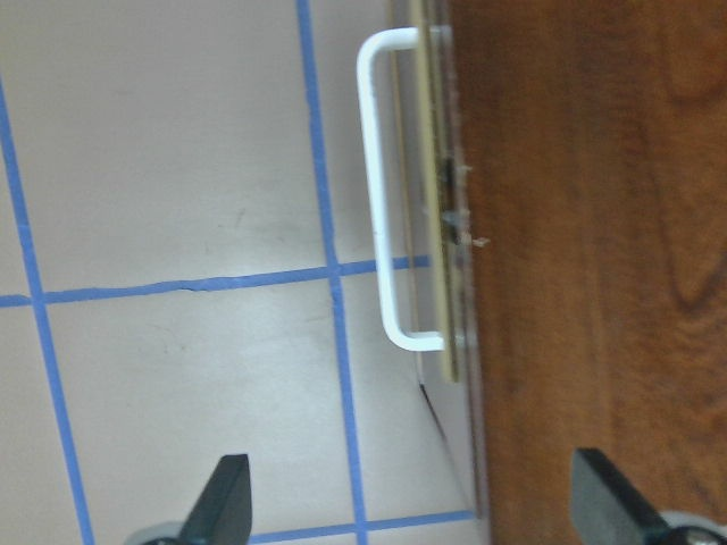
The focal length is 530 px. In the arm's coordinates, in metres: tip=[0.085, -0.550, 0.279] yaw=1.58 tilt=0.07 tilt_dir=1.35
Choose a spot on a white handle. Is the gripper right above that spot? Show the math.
White handle: pixel (398, 39)
Where the gripper would land: (361, 299)
Error right in the image ≈ 0.014 m
Error up in the image ≈ 0.160 m
Image right, in the arm's axes = (cos(yaw), sin(yaw)) = (cos(1.58), sin(1.58)) = (-0.009, 1.000)
Image up, in the arm's axes = (-sin(yaw), cos(yaw)) = (-1.000, -0.009)
Move = error right × image right + error up × image up = 0.014 × (-0.009, 1.000) + 0.160 × (-1.000, -0.009) = (-0.160, 0.013) m
Goal = tip + move = (0.085, -0.550) + (-0.160, 0.013) = (-0.075, -0.537) m
Length of the move = √((-0.160)² + 0.013²) = 0.161 m
Lined up (within 0.02 m)? 0.161 ≥ 0.02, so no
